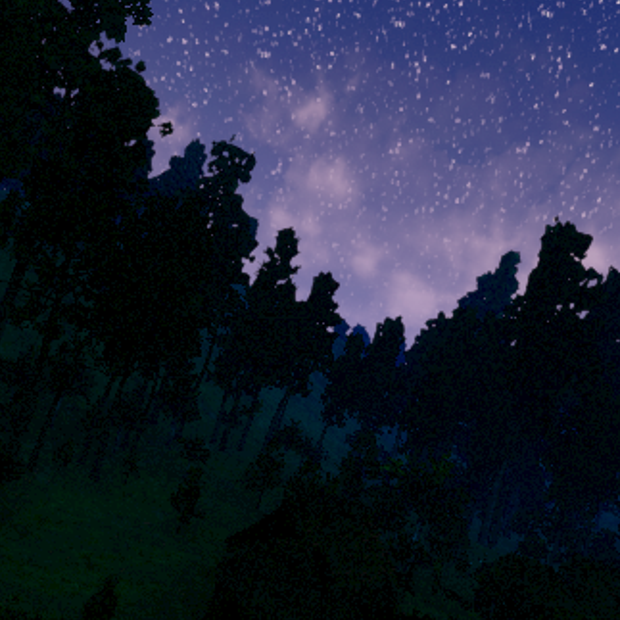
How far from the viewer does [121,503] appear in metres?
58.3

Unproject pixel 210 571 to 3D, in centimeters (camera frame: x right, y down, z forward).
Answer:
(-807, 2082, 4733)

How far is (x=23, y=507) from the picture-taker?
45945mm

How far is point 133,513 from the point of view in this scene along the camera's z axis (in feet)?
185

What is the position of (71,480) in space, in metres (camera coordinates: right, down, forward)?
(-23.26, 16.77, 57.56)

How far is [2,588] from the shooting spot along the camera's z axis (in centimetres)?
3280

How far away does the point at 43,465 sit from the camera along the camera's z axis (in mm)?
57700

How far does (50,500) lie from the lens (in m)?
49.9

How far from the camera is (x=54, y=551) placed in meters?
40.3

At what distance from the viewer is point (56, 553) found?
40000 mm

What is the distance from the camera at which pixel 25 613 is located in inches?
1218

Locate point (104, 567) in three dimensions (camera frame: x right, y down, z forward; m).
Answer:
(-14.03, 17.55, 40.09)
